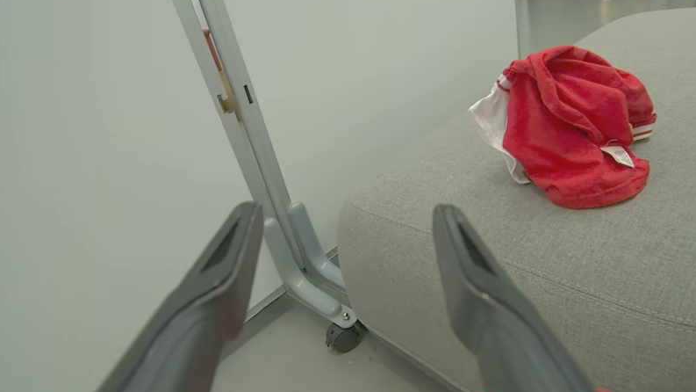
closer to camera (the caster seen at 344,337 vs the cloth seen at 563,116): cloth
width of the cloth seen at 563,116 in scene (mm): 186
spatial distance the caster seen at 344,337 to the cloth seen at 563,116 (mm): 564
